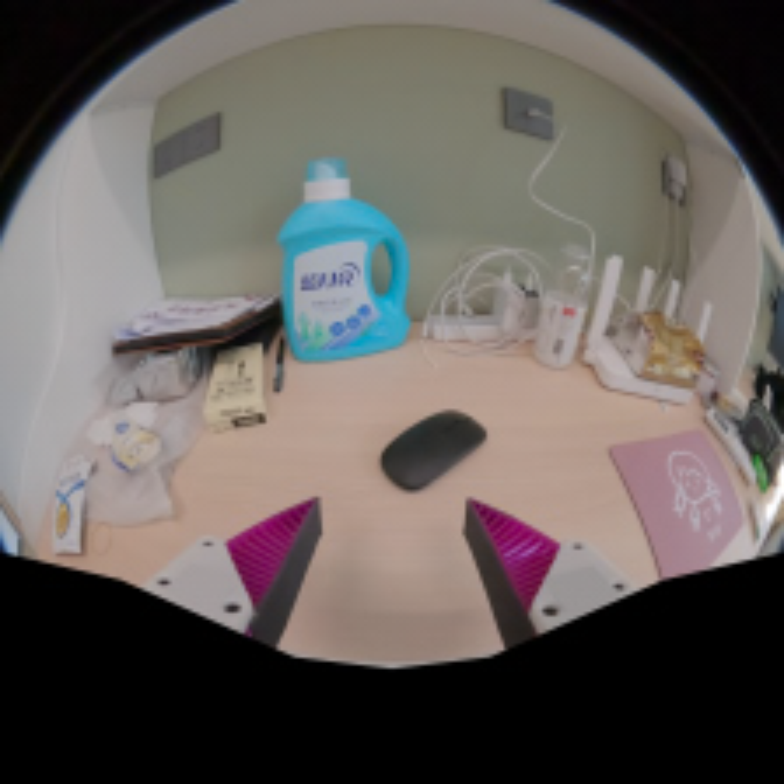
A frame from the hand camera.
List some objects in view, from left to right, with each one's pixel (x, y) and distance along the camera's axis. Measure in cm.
1. clear plastic bag: [159, 376]; 32.6 cm
2. stack of books: [173, 323]; 39.4 cm
3. beige box: [236, 393]; 32.2 cm
4. blue detergent bottle: [330, 309]; 38.3 cm
5. black computer mouse: [432, 446]; 27.3 cm
6. white power strip: [449, 327]; 46.1 cm
7. white wifi router: [603, 358]; 38.0 cm

